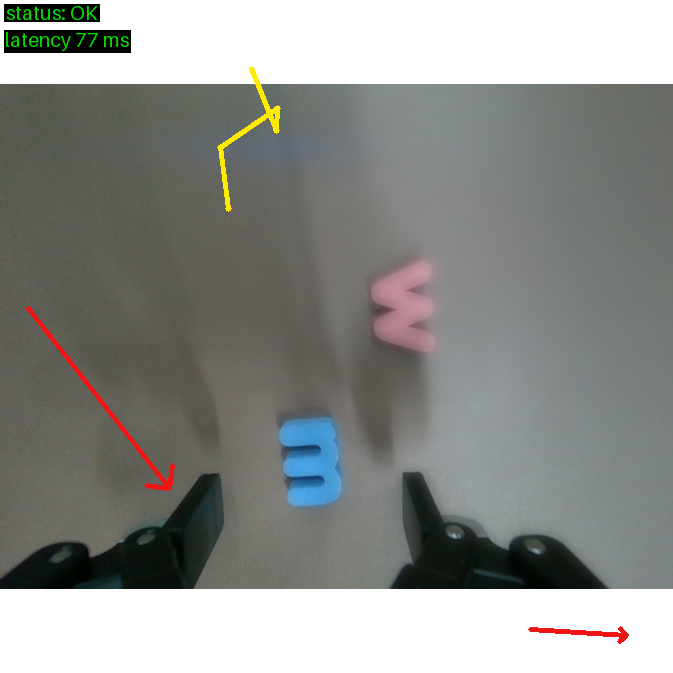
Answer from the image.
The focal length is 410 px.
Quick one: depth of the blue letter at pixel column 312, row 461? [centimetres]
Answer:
17.4
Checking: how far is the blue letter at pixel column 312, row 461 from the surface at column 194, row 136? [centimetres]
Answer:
14.3
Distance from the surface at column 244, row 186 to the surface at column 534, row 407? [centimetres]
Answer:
15.3
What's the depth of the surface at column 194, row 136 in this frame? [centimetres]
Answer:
16.3
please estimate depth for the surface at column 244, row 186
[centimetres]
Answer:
16.5
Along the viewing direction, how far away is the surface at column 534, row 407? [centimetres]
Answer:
17.3
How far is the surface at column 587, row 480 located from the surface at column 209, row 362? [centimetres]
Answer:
17.3
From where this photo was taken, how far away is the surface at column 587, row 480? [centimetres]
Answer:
17.7
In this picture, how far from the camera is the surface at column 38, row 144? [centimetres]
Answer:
16.7
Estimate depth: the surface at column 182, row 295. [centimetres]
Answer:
17.3
